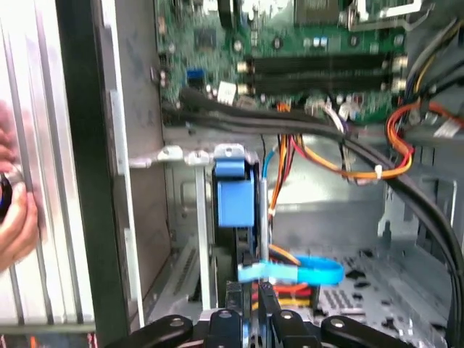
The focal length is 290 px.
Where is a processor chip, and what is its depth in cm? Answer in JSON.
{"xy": [309, 11], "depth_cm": 27.6}
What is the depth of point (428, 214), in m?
0.208
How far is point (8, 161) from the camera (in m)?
0.322
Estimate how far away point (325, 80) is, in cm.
28.3
